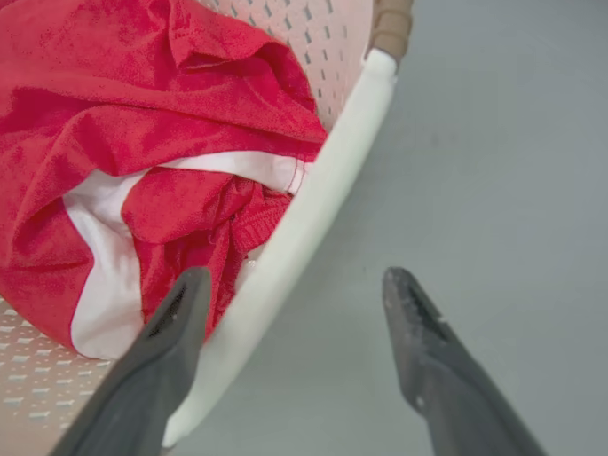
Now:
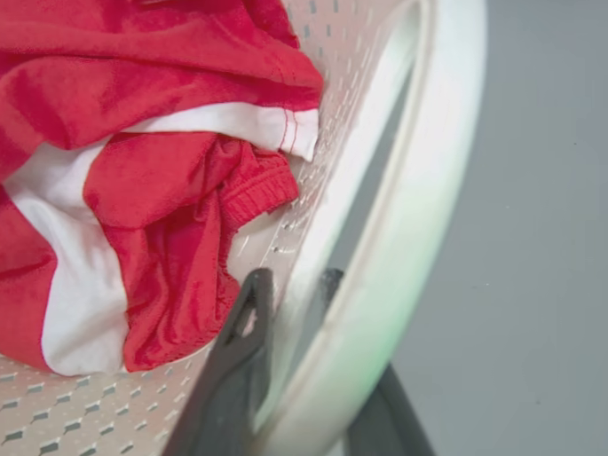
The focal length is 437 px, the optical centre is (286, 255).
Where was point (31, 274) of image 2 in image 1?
moved
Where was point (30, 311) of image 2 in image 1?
moved
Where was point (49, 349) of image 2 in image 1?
moved
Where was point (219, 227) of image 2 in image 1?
moved
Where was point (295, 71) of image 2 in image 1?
moved
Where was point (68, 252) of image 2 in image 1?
moved
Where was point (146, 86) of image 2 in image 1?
moved
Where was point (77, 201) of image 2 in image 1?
moved
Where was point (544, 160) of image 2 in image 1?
out of view
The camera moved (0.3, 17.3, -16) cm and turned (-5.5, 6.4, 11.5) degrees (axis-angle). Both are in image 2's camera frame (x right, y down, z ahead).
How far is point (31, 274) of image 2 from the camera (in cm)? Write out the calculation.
Match in image 1: it moved, so can't triangulate
Depth ≈ 16.9 cm
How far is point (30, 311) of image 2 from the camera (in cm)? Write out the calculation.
Match in image 1: it moved, so can't triangulate
Depth ≈ 16.8 cm
